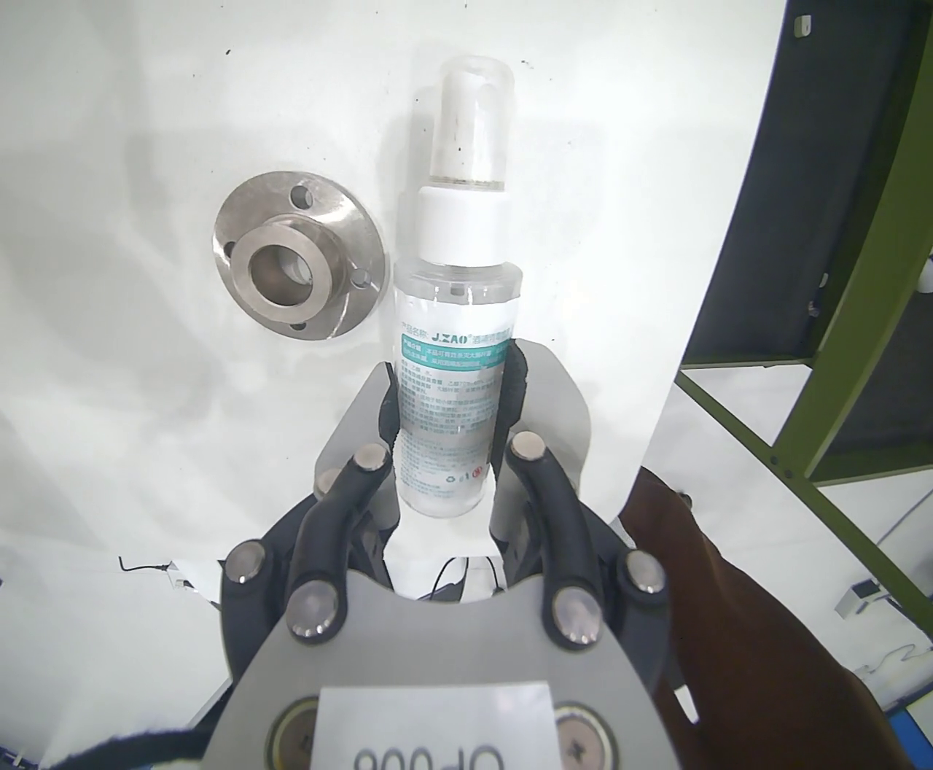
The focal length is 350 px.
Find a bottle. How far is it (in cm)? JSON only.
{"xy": [458, 292], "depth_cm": 9.1}
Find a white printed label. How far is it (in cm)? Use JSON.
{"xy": [452, 348], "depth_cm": 9.9}
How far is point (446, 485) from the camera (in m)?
0.131
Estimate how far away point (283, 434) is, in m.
0.164
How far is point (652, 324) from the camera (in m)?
0.137
